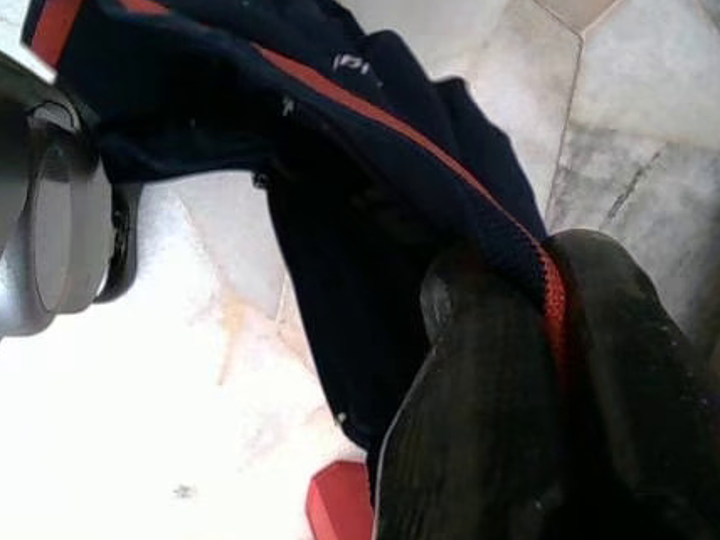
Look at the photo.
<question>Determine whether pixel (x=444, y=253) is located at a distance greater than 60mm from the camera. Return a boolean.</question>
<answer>true</answer>
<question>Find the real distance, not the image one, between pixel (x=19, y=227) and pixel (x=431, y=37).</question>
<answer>Estimated: 41.3cm.</answer>
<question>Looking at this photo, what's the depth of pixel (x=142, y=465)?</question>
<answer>Approximately 64.8cm.</answer>
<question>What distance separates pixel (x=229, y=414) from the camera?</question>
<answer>64.8cm.</answer>
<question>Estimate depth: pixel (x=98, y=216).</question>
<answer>Somewhere near 35.3cm.</answer>
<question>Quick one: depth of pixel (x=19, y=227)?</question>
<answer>It's 24.8cm away.</answer>
